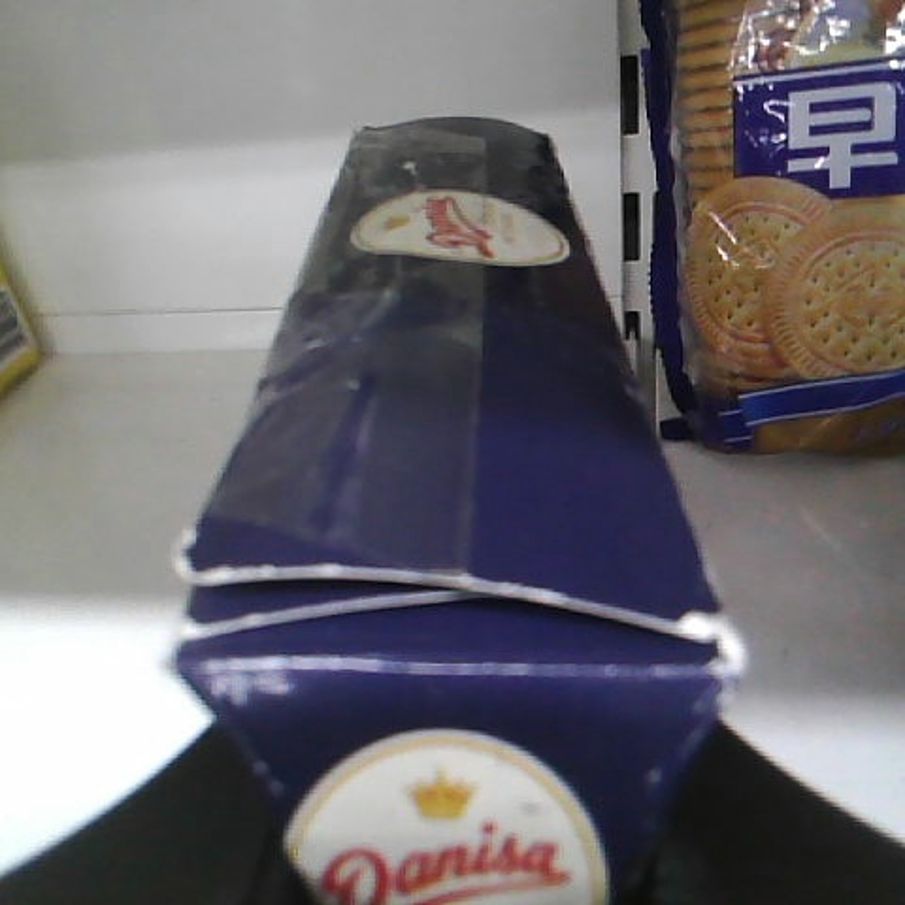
Does the end effector have to travel left to line up with the shelf divider? Answer in JSON.

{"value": false}

How much space is there between your fingertips and the cookies, in cm? Answer in JSON.

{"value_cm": 5.3}

Compute the up-down displacement of the shelf divider from the gripper's pointing axis in the end effector's frame. Measure in cm. Answer in JSON. Use signs: + is down.

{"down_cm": -1.3}

Let me know the depth of the shelf divider. Measure in cm. Answer in JSON.

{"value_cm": 36.3}

